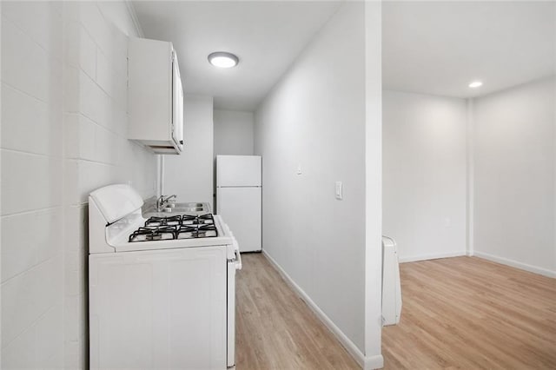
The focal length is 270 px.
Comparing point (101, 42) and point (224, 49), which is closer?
point (101, 42)

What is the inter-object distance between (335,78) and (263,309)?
2.06 metres

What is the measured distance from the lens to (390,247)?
5.92 ft

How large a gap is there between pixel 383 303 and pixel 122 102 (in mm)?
2153

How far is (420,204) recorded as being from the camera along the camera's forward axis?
13.2 feet

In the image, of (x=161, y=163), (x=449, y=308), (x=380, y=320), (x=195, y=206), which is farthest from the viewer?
(x=161, y=163)

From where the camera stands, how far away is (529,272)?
3486 mm

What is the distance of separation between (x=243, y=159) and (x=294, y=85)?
66.6 inches

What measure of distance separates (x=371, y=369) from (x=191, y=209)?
7.39 ft

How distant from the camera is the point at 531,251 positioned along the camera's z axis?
3504 mm

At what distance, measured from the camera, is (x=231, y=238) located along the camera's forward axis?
144 centimetres

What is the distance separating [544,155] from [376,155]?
311 cm

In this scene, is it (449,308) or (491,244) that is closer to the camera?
(449,308)

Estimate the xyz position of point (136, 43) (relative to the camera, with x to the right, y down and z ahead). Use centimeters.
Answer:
(-96, -96, 186)

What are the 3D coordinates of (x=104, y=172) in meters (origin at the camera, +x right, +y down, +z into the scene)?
(-0.94, -0.07, 1.49)

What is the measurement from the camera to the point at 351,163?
186 centimetres

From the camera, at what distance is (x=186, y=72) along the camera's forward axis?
3215 mm

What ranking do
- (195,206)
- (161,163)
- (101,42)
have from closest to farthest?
1. (101,42)
2. (195,206)
3. (161,163)

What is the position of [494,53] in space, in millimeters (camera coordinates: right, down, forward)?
(2158, -1310, 2729)

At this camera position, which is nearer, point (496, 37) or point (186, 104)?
point (496, 37)

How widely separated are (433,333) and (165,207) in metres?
2.74

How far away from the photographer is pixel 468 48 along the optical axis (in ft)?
8.56

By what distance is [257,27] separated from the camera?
2.26 metres
